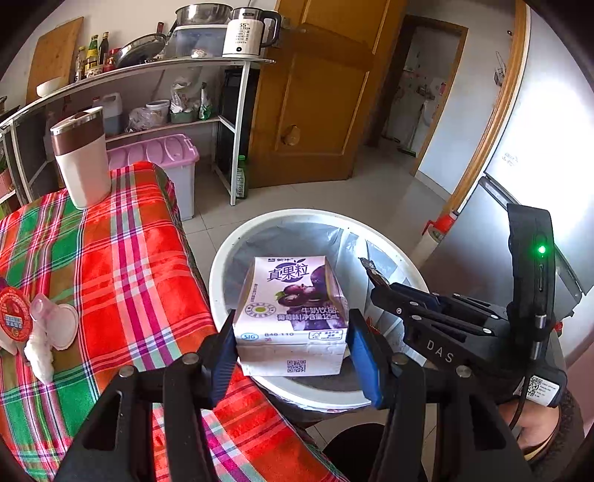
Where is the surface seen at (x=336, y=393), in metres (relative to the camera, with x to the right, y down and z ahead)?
(0.031, 0.100, 0.141)

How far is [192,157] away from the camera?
76.4 centimetres

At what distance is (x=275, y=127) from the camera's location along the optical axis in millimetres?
1035

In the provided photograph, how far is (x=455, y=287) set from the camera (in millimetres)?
597

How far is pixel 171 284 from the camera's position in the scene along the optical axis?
182 mm

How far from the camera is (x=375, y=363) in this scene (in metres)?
0.074

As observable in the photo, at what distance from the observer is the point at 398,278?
275mm

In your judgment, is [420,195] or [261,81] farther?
[420,195]

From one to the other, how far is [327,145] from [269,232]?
3.971ft

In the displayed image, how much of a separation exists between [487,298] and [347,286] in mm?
548

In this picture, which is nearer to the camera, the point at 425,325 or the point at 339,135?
the point at 425,325

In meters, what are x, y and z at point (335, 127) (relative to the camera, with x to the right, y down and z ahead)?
(0.248, -0.763, 1.197)

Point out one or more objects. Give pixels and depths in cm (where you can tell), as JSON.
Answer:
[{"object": "red-lidded cup", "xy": [12, 314]}, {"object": "purple milk drink carton", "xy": [291, 304], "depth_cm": 10.9}, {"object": "clear plastic cup", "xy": [55, 322]}, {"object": "white pitcher", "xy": [80, 162]}, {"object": "white trash bin", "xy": [238, 245], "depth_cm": 23.6}]

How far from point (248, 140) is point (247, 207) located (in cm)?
35.3

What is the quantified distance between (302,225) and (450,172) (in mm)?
2315

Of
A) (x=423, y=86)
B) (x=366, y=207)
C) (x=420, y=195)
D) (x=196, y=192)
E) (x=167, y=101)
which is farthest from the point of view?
(x=423, y=86)

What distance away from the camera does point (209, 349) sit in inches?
3.24

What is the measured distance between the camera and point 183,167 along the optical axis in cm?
75.0
